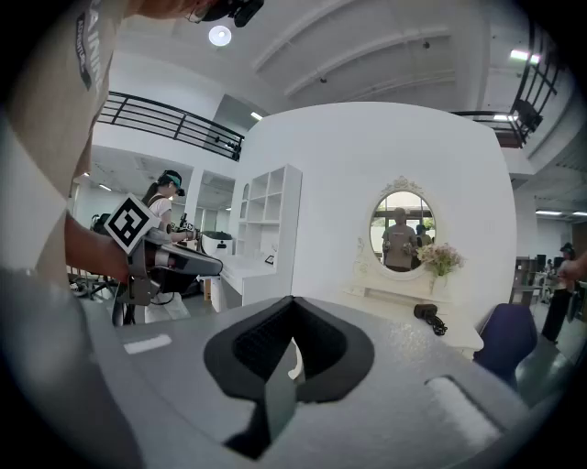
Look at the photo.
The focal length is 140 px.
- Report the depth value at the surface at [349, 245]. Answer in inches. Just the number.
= 41.6
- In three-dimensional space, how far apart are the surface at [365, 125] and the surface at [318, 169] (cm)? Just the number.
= 62.8
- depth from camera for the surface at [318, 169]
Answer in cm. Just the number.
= 134.4
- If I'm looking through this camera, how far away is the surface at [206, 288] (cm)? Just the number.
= 173.4
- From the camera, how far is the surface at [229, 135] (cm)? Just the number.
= 299.5
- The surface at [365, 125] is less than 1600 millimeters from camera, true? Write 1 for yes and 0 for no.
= 1
